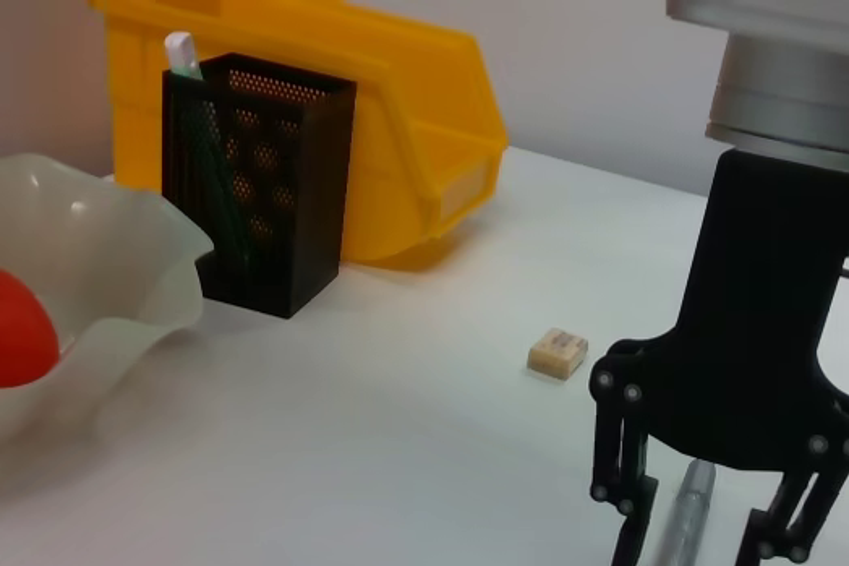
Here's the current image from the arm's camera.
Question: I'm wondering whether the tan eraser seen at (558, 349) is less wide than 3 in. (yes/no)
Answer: Yes

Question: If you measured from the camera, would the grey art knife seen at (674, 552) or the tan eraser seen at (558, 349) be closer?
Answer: The grey art knife

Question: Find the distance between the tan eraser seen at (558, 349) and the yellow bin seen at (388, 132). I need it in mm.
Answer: About 149 mm

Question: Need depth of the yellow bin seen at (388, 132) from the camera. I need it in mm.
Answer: About 526 mm

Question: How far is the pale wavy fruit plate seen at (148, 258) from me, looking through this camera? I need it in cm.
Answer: About 44.8 cm

